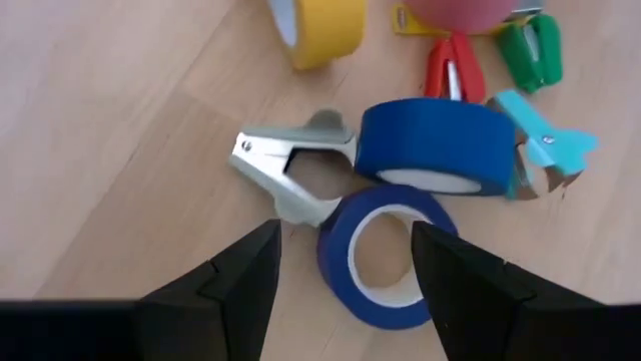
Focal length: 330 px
If the yellow tape near <318, 24> should be pushed away from the green clip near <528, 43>, do the fingers go on its left or right side in the camera image?
right
Would the green clip sit on the right once the photo is rotated through 180 degrees?
no
Which is horizontally closer to the right edge of the image, the blue tape near <437, 143> or the yellow tape near <318, 24>?
the blue tape
If the screen darkens row by row starting at the top, which of the green clip or the blue tape near <437, 143> goes dark first?
the green clip
Was the camera aimed too far right to have the blue tape near <437, 143> centred?
no
If the photo is trimmed a little at a time from the top, which of the green clip or the blue tape near <437, 143> gets cut off first?
the green clip
